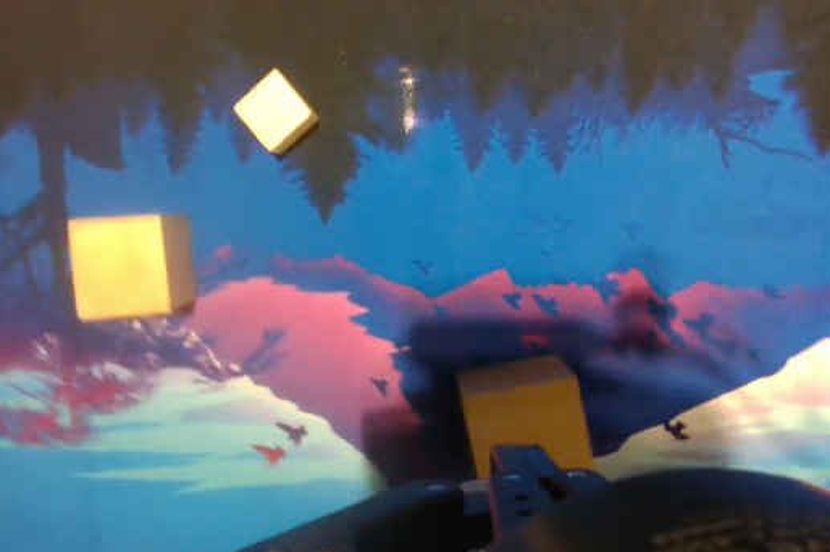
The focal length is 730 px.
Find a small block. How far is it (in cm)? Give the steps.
Location: (273, 110)
Edges: (252, 87), (297, 138)
Span in pixels = sqrt((297 - 252)^2 + (138 - 87)^2) = 68 px
True span ≈ 3.5 cm
Depth = focal length * true span / span in pixels = 730 * 3.5 / 68 = 37.6 cm
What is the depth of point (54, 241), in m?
0.43
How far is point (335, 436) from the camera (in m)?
0.44
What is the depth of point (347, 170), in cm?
41.8
